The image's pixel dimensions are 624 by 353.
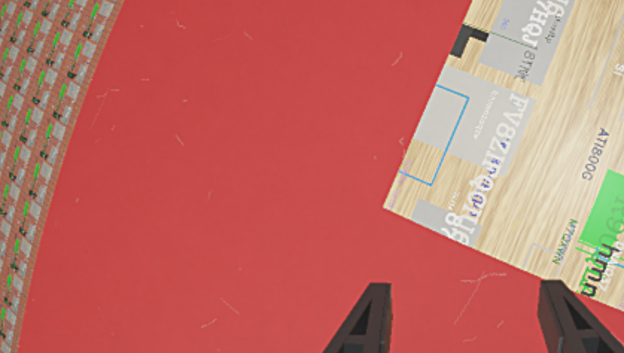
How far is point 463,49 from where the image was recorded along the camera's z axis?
14.92 inches

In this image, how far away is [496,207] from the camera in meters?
0.364

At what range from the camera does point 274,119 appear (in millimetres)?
437

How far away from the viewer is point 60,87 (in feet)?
6.103

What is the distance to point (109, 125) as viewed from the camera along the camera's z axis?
509 mm

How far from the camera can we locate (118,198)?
0.499 m

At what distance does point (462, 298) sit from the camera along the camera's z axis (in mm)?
372

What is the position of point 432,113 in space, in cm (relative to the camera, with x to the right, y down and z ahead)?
(8.6, -4.4, 38.6)

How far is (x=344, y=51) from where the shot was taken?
417mm

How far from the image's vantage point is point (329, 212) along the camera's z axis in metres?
0.414
